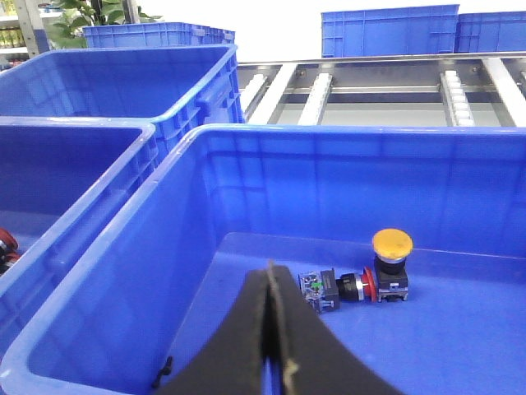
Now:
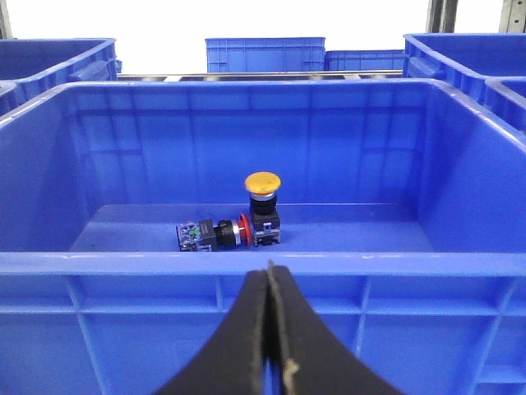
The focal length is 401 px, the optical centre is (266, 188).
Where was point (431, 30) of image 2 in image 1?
out of view
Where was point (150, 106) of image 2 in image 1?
[276, 150]
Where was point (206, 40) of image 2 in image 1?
[322, 14]
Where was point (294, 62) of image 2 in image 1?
[420, 34]
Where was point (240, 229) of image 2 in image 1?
[364, 285]
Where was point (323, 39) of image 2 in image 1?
[457, 6]
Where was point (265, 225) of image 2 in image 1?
[391, 285]
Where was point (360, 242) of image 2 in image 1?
[501, 312]
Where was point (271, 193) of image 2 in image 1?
[401, 257]
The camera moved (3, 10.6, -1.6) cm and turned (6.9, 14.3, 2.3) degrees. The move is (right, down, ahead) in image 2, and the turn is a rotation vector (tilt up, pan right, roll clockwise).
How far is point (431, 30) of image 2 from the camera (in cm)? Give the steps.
In image 1: out of view, so can't triangulate
Depth by eye ≈ 170.7 cm
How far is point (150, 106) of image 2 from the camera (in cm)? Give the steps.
In image 1: (276, 150)
Lens distortion: small
Corrected for the turn = (276, 150) rotated by (-6.9, -14.3, -2.3) degrees = (174, 200)
Parallax in y = 200 − 106 = 94 px
Pixels from centre = 200 − 188 = 12 px
Depth = (focal length × move down − pixels from centre × move ahead) ÷ parallax = (401 × 10.6 − 12 × (-1.6)) ÷ 94 = (4250.6 − (-19.2)) ÷ 94 = 4269.8 ÷ 94 = 45.4 cm
